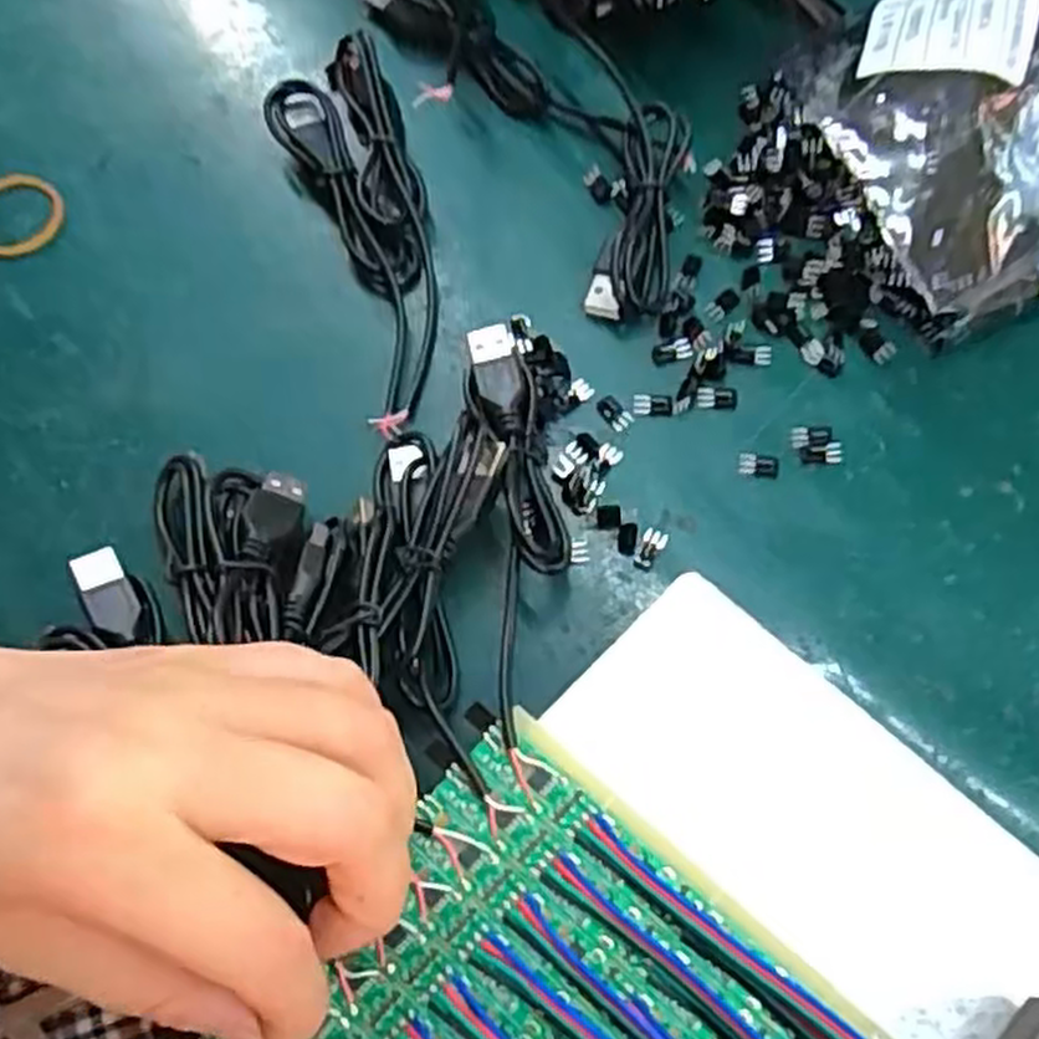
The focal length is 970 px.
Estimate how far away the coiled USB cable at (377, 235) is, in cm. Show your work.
Edge pixels: (287, 77), (412, 421)
Actual size ~ 12.0 cm
Apparent size = sqrt((412 - 287)**2 + (421 - 77)**2) = 366 px
Distance = focal length * actual size / apparent size = 970 * 12.0 / 366 = 31.8 cm
